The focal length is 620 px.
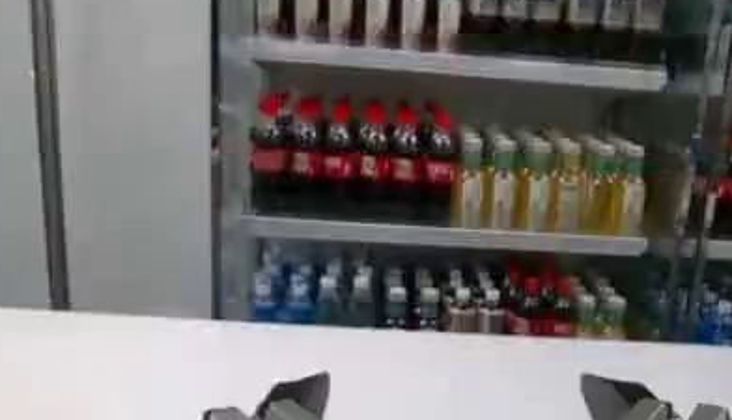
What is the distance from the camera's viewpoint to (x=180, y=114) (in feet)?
6.101

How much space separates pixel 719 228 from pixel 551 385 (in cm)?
101.8

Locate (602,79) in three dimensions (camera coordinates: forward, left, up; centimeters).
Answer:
(126.7, -49.8, 27.5)

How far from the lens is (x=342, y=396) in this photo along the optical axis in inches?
19.20

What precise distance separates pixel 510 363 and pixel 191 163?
150.7cm

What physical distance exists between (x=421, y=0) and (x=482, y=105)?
1.336 ft

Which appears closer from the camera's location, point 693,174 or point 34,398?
point 34,398

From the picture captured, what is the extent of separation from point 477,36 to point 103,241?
1301mm

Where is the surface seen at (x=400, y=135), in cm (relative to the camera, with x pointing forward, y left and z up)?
(130.3, -7.5, 15.6)

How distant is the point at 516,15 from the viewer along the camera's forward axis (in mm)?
1266

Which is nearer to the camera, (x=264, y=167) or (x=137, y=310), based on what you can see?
(x=264, y=167)

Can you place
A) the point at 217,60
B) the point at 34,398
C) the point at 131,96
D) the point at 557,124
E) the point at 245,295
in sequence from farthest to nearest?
1. the point at 131,96
2. the point at 557,124
3. the point at 245,295
4. the point at 217,60
5. the point at 34,398

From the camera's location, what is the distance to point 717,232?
1291 mm

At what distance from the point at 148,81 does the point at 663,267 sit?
1472 millimetres

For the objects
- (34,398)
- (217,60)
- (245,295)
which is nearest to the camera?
(34,398)

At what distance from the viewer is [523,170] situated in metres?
1.313

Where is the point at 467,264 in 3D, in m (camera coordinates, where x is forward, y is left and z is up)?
(1.522, -0.256, -0.136)

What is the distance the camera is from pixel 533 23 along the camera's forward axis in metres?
1.274

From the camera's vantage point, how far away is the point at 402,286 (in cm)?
142.2

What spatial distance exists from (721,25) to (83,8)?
1637 mm

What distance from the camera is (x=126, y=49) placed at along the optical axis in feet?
6.028

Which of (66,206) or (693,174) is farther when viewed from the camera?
(66,206)

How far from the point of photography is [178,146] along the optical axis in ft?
6.163
